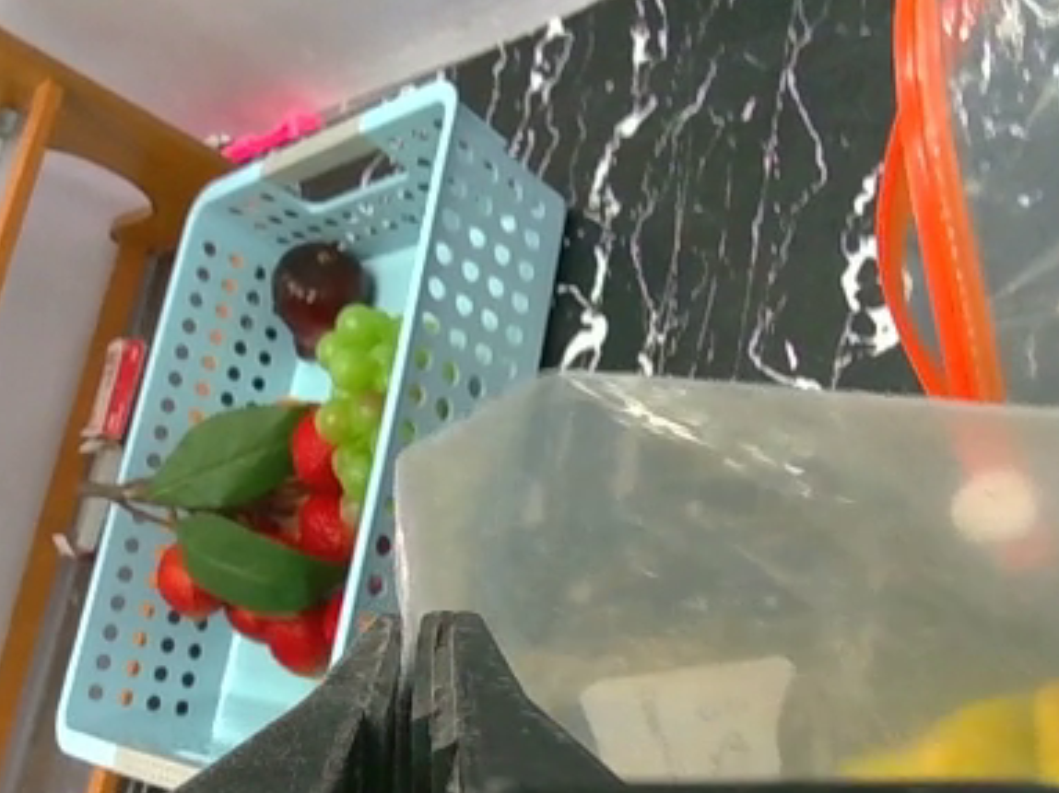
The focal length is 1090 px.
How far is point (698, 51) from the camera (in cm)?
46.0
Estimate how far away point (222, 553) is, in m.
0.46
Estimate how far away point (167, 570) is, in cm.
50.3
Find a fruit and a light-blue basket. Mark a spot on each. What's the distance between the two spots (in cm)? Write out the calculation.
Fruit: at (178, 589), depth ≈ 49.5 cm
Light-blue basket: at (454, 230), depth ≈ 42.8 cm
Offset across the image ≈ 19.4 cm
Depth offset = 49.5 - 42.8 = 6.7 cm
Straight-line distance = √(offset across the image² + depth offset²) = √(19.4² + 6.7²) = 20.5 cm
